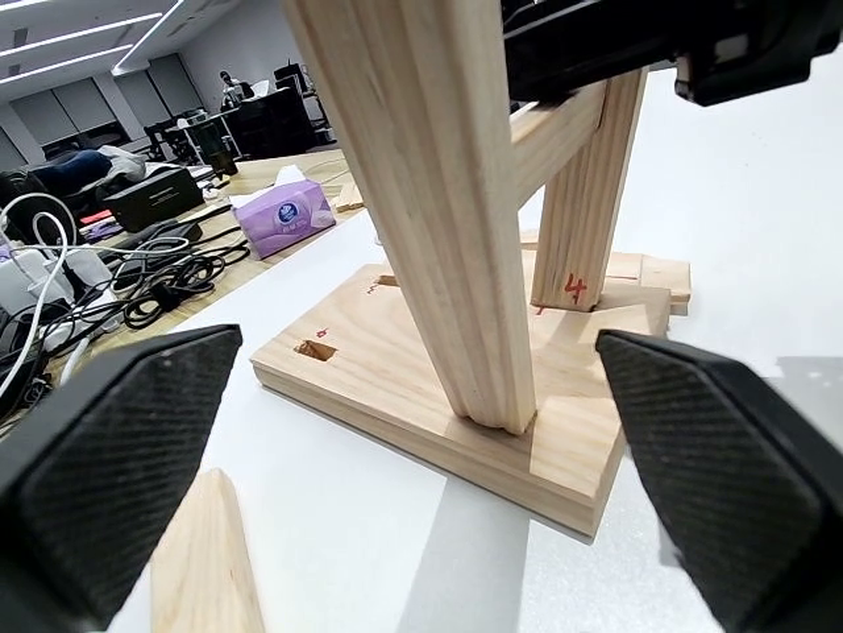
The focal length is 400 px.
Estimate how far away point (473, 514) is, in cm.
16.8
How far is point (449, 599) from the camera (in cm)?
14.5
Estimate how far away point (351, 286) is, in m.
0.28
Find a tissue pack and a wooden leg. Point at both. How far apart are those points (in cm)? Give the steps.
Tissue pack: pixel (291, 211), depth ≈ 52.6 cm
Wooden leg: pixel (408, 71), depth ≈ 7.0 cm
Difference across the image ≈ 20.0 cm
Depth difference = 52.6 - 7.0 = 45.6 cm
Straight-line distance = √(difference across the image² + depth difference²) = √(20.0² + 45.6²) = 49.8 cm
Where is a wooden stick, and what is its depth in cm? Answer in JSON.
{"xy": [548, 132], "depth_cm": 11.8}
